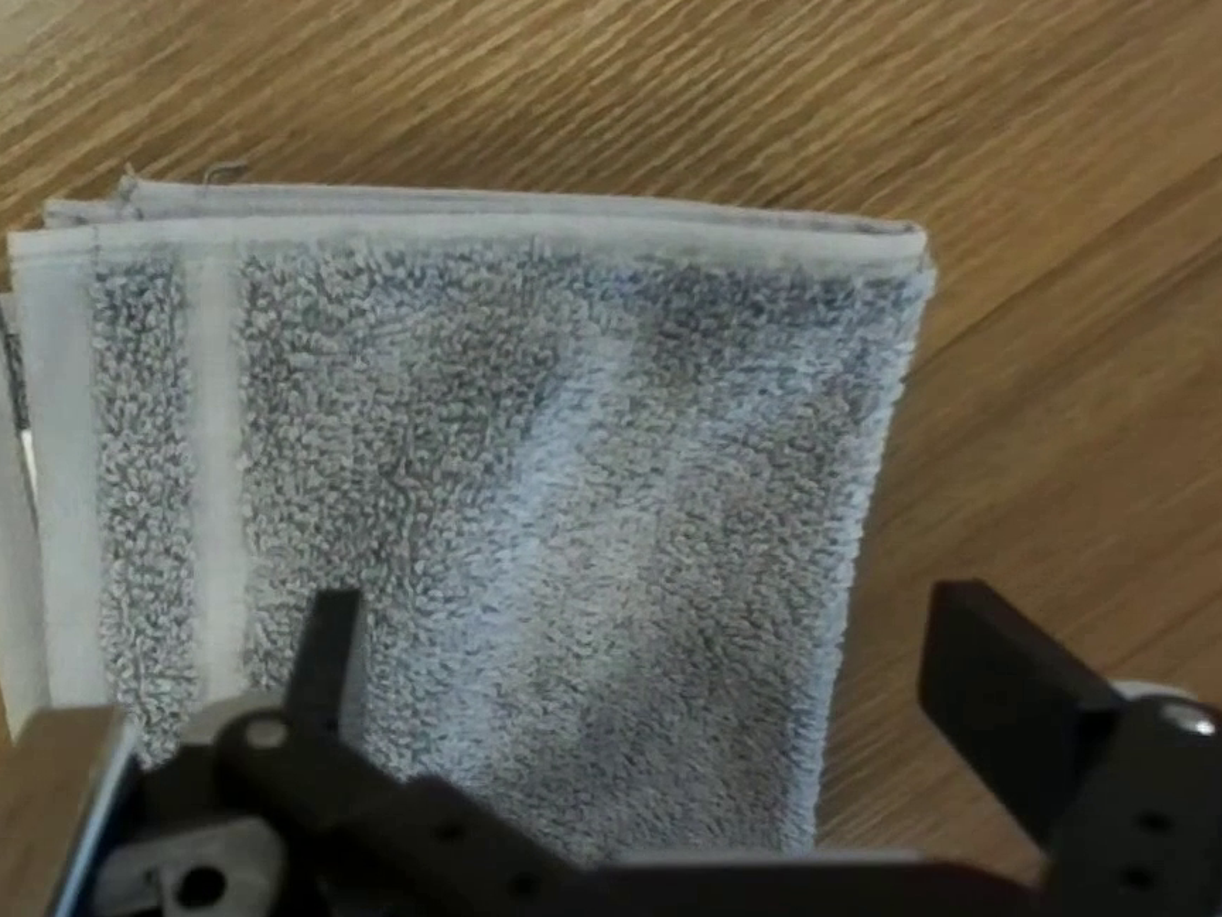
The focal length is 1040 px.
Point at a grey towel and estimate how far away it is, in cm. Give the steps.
Position in the image: (475, 469)
Edge pixels: (34, 476), (857, 550)
Span in pixels = √((857 − 34)² + (550 − 476)²) = 826 px
Actual span ≈ 16.0 cm
Depth = focal length × actual span / span in pixels = 1040 × 16.0 / 826 = 20.1 cm
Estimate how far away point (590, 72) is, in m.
0.200
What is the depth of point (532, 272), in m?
0.184
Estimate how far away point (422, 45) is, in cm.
19.4
